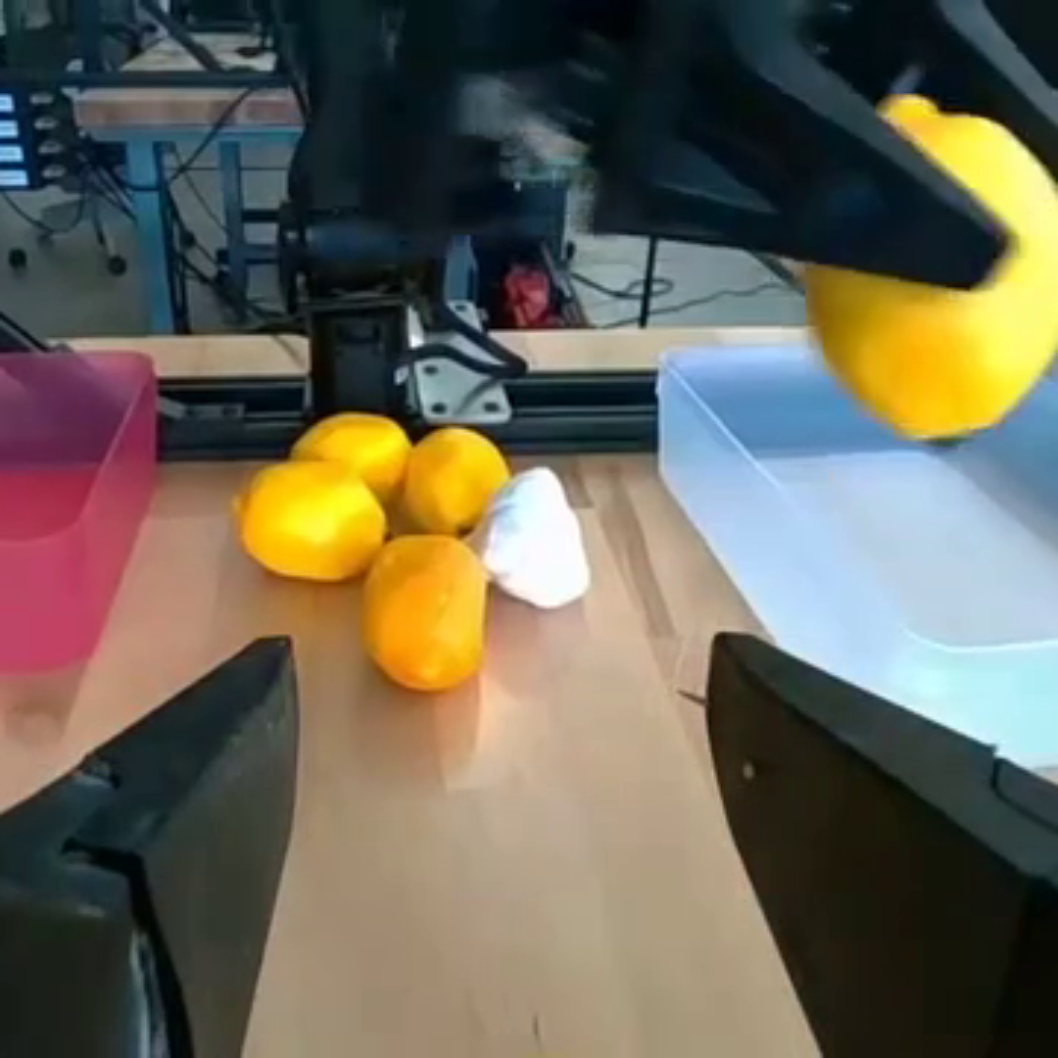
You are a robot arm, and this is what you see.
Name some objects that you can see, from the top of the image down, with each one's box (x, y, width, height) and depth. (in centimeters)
orange fruit: [238, 461, 150, 121]; 42.5 cm
orange fruit: [361, 535, 127, 156]; 36.8 cm

